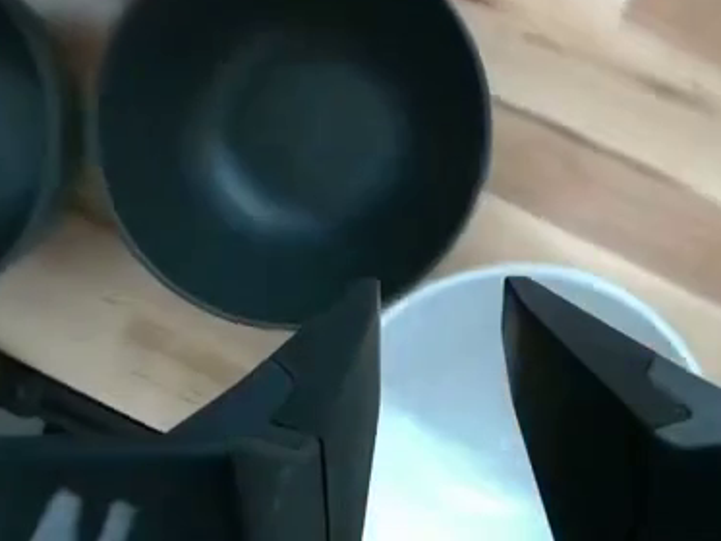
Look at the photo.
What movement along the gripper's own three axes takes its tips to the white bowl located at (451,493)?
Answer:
2.1 cm to the right, 19.3 cm down, 14.5 cm forward
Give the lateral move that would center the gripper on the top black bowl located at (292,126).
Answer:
5.6 cm to the left
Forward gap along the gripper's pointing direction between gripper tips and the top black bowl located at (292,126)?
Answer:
~19.7 cm
